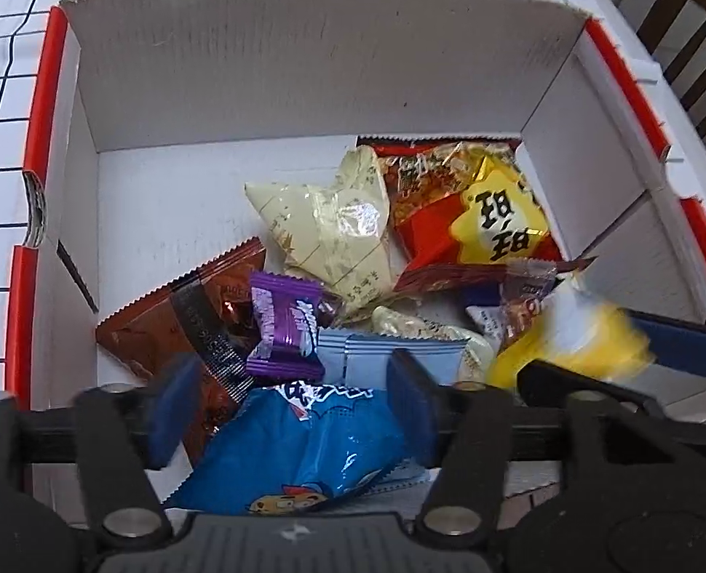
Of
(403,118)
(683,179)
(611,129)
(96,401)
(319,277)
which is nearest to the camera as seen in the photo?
(96,401)

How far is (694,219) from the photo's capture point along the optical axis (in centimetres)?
21.5

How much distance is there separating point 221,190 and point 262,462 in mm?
178

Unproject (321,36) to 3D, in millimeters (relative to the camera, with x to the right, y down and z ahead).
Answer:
(-14, -120, 244)

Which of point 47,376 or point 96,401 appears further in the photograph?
point 47,376

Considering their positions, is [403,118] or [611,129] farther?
[403,118]

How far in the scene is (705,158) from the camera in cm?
39.9

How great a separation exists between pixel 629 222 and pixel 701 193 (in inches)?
7.41

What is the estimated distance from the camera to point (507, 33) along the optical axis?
0.864 feet

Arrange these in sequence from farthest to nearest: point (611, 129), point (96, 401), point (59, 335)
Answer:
point (611, 129), point (59, 335), point (96, 401)

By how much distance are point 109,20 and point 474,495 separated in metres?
0.231

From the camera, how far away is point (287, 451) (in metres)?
0.149

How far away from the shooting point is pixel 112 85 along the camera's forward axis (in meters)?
0.236

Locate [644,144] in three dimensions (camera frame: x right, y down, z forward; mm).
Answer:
(148, -67, 239)

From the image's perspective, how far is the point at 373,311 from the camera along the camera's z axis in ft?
0.788

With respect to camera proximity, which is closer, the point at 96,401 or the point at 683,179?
the point at 96,401

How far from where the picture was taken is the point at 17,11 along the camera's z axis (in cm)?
31.0

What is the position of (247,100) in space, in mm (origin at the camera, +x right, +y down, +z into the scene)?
(-55, -98, 272)

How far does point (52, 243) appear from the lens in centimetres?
16.5

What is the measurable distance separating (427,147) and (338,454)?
170 mm

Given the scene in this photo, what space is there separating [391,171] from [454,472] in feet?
0.659

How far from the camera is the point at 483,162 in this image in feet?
0.800

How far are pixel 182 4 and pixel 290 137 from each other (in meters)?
0.113
